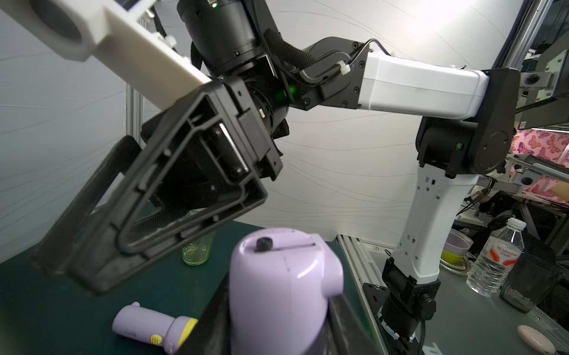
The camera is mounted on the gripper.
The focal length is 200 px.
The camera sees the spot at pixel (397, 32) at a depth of 52.9 cm.
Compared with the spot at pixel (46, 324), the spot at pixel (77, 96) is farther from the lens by 13.0 cm.
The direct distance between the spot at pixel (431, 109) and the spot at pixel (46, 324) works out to 56.4 cm.
